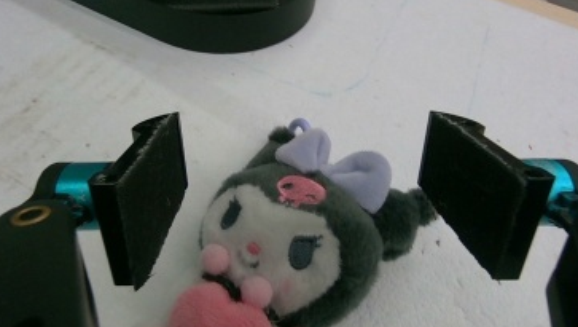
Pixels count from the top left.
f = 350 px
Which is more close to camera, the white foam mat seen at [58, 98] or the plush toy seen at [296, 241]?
plush toy
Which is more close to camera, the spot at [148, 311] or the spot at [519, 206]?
spot at [519, 206]
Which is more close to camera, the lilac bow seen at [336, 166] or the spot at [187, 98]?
lilac bow seen at [336, 166]
